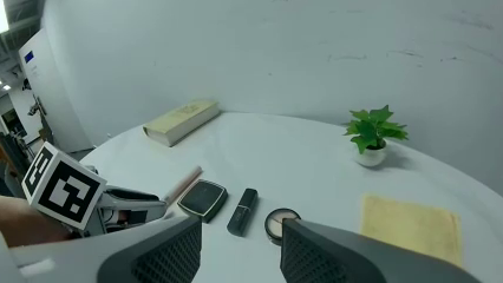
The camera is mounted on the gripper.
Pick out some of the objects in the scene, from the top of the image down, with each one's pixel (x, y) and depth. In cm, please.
- beige book: [170, 127]; 47.8 cm
- green potted plant: [370, 131]; 26.4 cm
- black compact case: [204, 198]; 27.8 cm
- round powder compact: [274, 222]; 22.6 cm

